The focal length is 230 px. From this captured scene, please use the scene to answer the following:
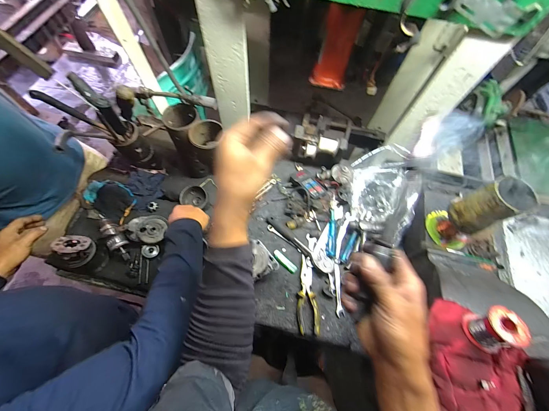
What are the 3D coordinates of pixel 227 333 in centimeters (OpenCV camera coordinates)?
(-6.1, 16.8, 30.2)

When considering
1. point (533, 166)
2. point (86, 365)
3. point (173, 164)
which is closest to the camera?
point (86, 365)

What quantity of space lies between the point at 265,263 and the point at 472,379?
0.43m

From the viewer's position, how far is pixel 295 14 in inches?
73.45

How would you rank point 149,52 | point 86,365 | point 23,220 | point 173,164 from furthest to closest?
point 149,52, point 173,164, point 23,220, point 86,365

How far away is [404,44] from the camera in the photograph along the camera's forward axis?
0.58 m

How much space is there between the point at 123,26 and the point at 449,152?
1.17 meters

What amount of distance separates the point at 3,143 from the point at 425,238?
42.15 inches

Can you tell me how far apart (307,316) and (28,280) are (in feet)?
5.95

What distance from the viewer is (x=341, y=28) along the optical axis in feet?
2.30

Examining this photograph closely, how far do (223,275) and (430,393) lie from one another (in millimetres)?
265

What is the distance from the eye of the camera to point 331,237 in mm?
676

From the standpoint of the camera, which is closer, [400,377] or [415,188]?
[400,377]

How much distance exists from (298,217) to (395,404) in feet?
1.65

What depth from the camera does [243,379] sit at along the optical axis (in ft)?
1.02

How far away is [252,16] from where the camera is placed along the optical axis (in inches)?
33.94

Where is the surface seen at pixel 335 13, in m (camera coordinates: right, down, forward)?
(0.177, -0.556, 0.668)

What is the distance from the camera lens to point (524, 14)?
46.2cm

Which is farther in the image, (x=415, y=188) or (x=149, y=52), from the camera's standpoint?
(x=149, y=52)

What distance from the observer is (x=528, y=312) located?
400mm

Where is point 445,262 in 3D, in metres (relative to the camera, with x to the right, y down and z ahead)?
(0.371, 0.124, 0.499)

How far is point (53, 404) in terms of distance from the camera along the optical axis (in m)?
0.22

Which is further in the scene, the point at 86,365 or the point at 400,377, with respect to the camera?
the point at 86,365
